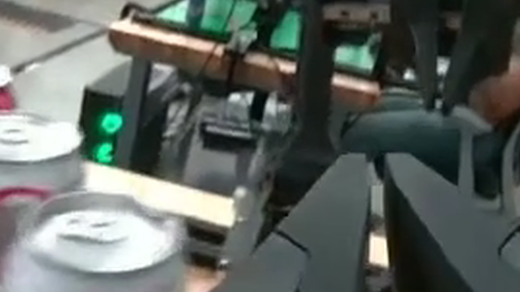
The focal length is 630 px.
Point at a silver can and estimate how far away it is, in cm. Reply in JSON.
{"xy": [93, 260], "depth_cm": 20.7}
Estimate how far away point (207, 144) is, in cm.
271.5
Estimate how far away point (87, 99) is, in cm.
221.8
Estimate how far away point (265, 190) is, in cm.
73.4
